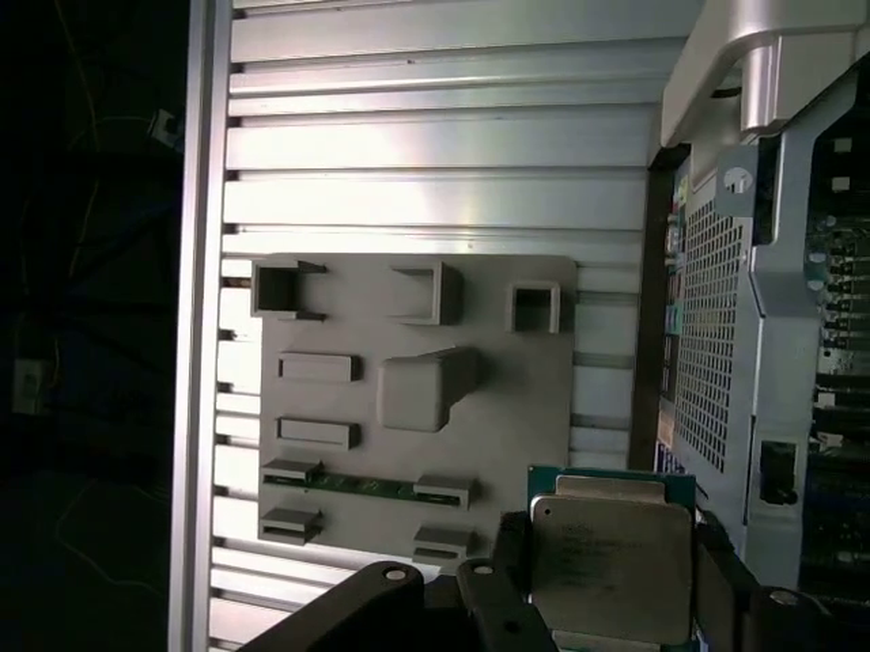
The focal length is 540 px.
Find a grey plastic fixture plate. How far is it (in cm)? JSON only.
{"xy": [409, 395], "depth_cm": 21.8}
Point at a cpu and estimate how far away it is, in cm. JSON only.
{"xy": [608, 564], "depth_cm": 15.2}
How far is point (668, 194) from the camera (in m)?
0.309
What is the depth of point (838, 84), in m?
0.175
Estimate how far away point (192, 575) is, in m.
0.409
